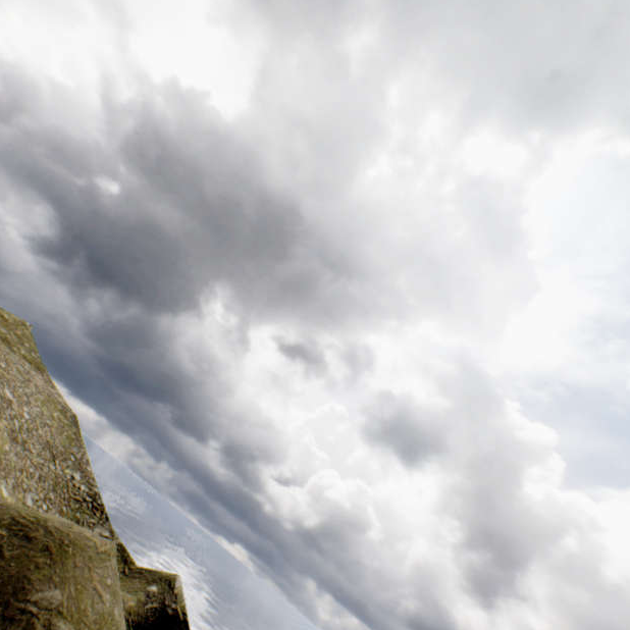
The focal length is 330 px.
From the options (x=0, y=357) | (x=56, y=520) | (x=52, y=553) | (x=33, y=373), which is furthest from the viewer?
(x=33, y=373)

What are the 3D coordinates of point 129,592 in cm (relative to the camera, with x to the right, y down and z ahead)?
(-1744, 2628, 3100)

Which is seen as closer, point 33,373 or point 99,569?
point 99,569

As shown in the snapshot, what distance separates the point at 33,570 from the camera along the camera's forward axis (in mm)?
14677

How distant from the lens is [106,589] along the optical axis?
17.4m

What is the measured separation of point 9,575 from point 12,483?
23.3 meters

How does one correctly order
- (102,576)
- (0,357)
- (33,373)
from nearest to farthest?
(102,576), (0,357), (33,373)

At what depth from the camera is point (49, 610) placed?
46.2ft

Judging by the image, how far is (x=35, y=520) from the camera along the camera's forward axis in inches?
694

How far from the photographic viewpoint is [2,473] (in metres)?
29.6

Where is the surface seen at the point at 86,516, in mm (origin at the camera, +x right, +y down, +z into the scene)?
(-26416, 23321, 37940)

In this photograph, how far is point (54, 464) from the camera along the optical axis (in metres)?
38.8

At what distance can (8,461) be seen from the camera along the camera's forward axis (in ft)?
104

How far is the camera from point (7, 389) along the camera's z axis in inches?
1451

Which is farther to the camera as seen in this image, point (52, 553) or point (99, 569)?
point (99, 569)

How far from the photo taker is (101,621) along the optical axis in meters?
16.2

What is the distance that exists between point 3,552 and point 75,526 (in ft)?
16.9

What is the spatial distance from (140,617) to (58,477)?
18574 millimetres

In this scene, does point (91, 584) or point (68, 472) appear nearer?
point (91, 584)

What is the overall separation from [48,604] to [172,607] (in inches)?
954

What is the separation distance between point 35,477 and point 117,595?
2512 centimetres

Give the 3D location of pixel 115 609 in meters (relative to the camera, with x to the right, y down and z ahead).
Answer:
(-10.61, 15.72, 17.51)

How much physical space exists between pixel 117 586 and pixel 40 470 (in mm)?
25911
